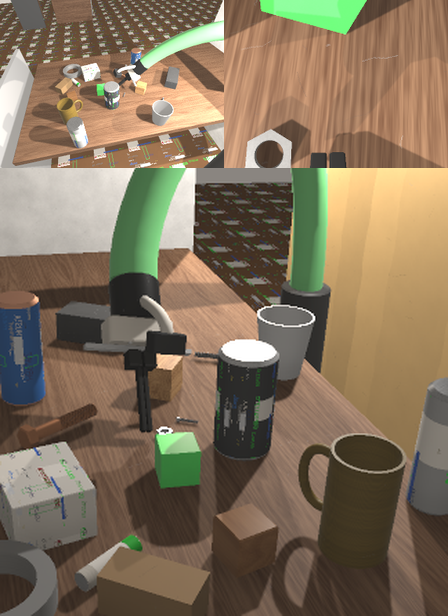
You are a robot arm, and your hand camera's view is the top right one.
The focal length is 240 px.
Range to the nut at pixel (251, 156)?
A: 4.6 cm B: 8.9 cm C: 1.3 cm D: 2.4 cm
B

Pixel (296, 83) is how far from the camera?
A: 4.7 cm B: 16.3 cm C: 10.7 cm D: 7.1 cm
C

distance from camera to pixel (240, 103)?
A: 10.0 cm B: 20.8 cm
A

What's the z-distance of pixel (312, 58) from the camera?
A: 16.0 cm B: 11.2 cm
B

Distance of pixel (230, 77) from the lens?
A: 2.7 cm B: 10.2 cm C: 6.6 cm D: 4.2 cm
B

